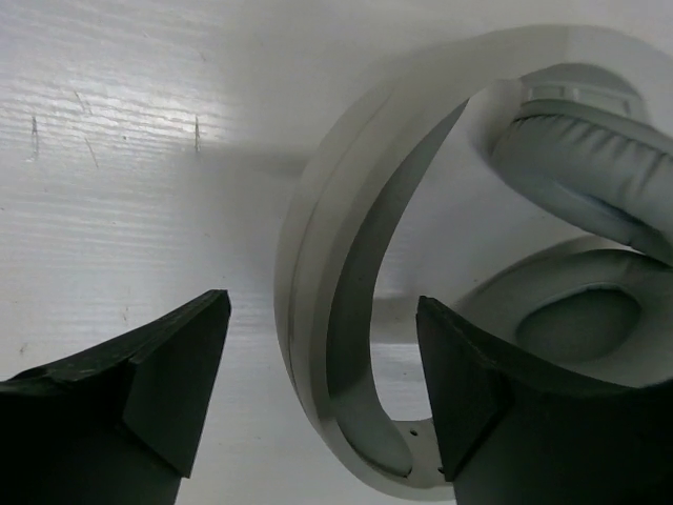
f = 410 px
The straight-line distance between the surface at (250, 26) and the surface at (187, 325) is 5.0 inches.
Comparing how far the surface at (541, 429) and the surface at (274, 412) are from the camera, the nearer is the surface at (541, 429).
Measured point to point, the surface at (79, 217) and the surface at (274, 412) are 5.7 inches apart.
From the camera's viewpoint, the farther of the surface at (250, 26) and the surface at (412, 377) is the surface at (412, 377).
